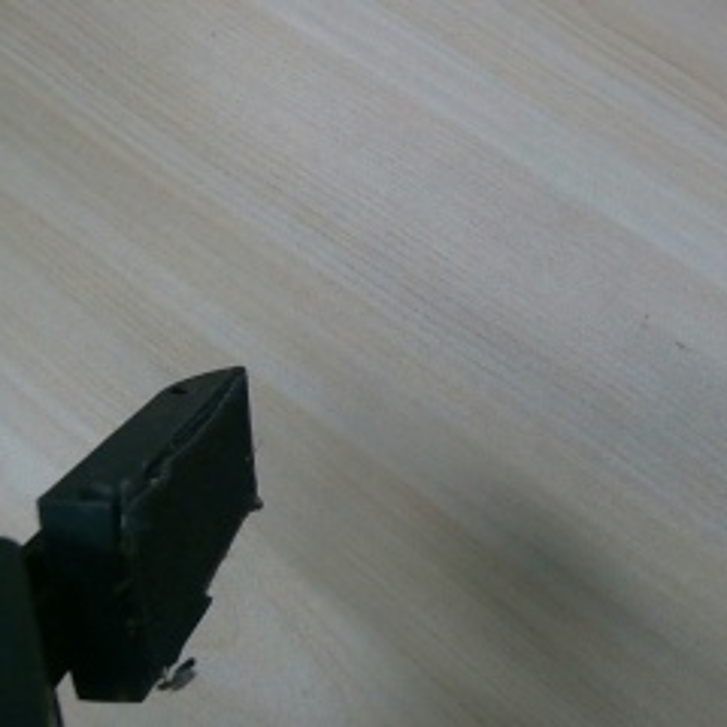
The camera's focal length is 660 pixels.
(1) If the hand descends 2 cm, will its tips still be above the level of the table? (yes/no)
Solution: Yes.
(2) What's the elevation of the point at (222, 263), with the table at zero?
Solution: 0.0 cm.
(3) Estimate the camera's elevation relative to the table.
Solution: 14.9 cm.
